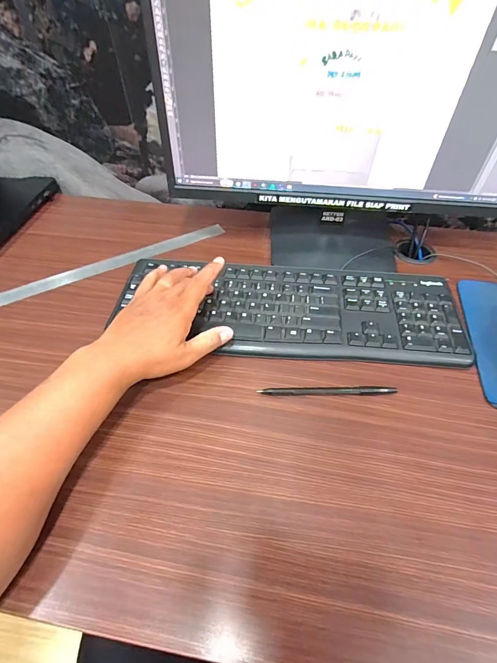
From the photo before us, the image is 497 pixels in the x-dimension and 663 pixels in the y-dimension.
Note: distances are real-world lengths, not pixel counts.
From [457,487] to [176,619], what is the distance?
265 mm

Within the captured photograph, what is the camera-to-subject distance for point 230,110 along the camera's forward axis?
1.413 ft

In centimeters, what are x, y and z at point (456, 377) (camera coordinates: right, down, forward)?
(23.9, 5.2, 39.6)

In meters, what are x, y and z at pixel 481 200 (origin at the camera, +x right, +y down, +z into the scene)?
(0.325, -0.183, 0.481)

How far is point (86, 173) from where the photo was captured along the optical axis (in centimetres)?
65.3

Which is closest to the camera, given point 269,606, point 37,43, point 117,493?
point 269,606

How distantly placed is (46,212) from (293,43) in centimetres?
49.5

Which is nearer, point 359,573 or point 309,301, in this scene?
point 359,573

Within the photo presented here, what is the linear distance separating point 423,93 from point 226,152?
0.242 meters

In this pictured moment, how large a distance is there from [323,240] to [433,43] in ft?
0.845

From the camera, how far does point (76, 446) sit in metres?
0.300

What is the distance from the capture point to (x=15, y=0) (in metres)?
0.480

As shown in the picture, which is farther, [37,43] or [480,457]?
[37,43]

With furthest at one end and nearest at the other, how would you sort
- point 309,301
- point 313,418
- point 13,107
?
point 13,107
point 309,301
point 313,418

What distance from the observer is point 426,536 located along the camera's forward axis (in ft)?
0.961

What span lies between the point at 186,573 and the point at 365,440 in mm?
200

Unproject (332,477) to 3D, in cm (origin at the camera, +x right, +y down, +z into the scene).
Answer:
(7.9, 13.8, 32.5)

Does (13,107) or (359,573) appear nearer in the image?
(359,573)

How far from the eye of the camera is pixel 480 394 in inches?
15.01

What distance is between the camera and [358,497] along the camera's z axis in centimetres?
31.3

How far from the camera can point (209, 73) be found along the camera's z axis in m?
0.403

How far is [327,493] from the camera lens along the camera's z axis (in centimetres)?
31.6

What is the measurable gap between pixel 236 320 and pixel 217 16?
0.326 meters
